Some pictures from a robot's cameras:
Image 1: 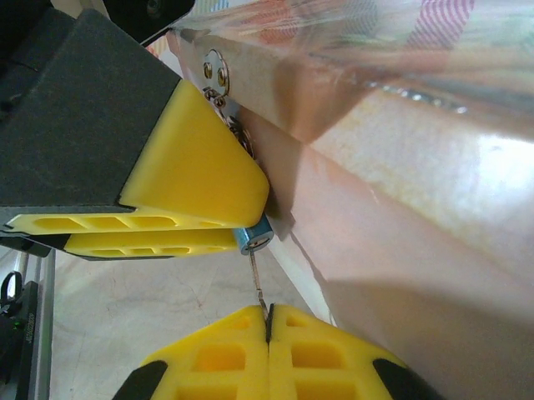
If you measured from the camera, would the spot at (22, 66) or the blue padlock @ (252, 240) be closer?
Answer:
the spot at (22, 66)
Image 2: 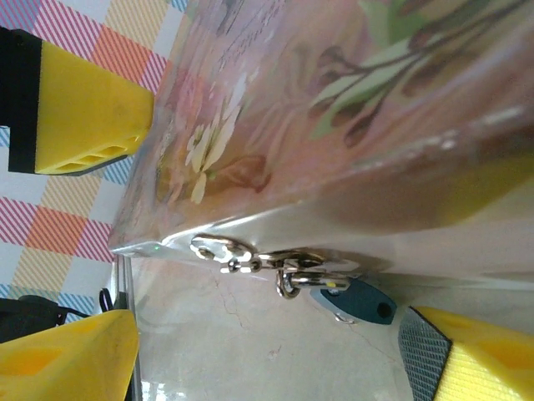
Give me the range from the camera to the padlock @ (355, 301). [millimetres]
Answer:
about 104 millimetres
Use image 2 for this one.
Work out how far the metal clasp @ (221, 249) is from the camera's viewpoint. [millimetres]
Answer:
about 74 millimetres
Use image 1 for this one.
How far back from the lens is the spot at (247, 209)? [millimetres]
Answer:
about 90 millimetres
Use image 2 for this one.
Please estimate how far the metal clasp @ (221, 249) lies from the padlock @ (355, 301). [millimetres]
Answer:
about 53 millimetres
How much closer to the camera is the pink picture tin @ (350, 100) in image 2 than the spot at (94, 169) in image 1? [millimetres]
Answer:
30 millimetres
